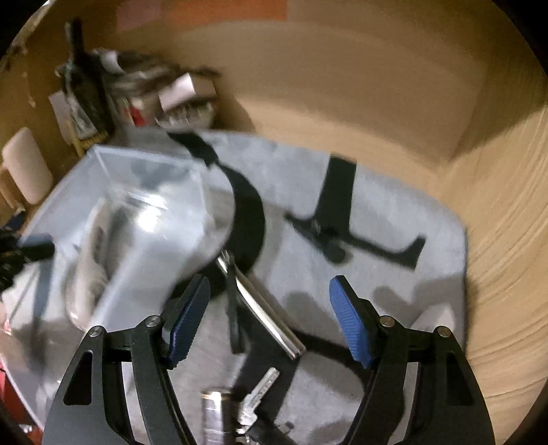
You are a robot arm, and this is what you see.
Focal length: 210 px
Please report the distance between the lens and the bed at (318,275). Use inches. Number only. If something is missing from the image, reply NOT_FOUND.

NOT_FOUND

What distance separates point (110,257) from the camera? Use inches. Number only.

6.8

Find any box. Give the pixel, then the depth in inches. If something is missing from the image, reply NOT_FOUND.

(147,192), 7.9 inches

